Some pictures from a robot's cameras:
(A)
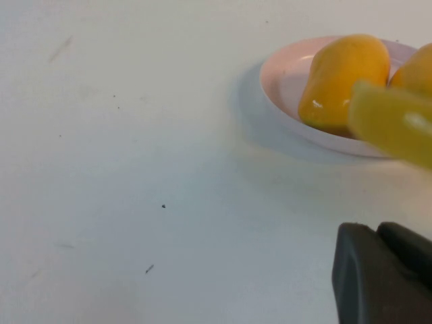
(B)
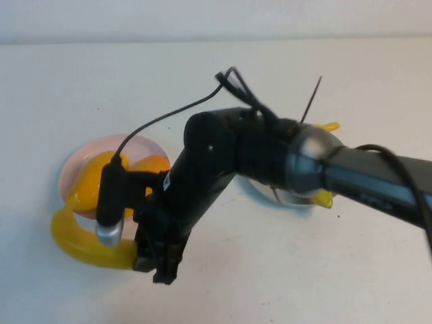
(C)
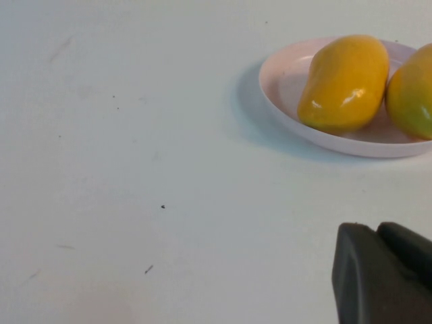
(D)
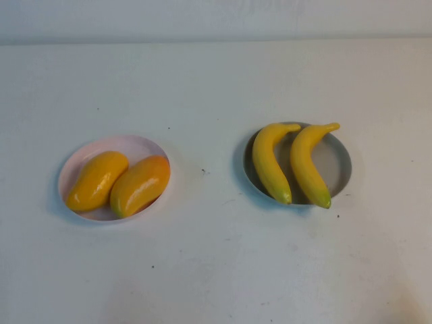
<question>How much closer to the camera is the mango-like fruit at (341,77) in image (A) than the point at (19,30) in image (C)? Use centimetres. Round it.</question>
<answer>22cm</answer>
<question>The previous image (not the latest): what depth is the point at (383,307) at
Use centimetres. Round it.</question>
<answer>7cm</answer>
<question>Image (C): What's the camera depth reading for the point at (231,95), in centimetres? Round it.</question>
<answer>39cm</answer>
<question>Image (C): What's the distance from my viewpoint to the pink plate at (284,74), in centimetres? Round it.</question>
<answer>41cm</answer>
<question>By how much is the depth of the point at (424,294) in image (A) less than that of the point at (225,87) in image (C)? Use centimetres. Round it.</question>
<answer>33cm</answer>
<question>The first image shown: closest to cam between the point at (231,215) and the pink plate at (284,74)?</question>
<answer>the point at (231,215)</answer>
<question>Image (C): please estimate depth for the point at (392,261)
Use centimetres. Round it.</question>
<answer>9cm</answer>
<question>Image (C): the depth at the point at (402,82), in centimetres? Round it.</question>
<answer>31cm</answer>
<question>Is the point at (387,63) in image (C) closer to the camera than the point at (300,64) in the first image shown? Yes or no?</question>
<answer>yes</answer>
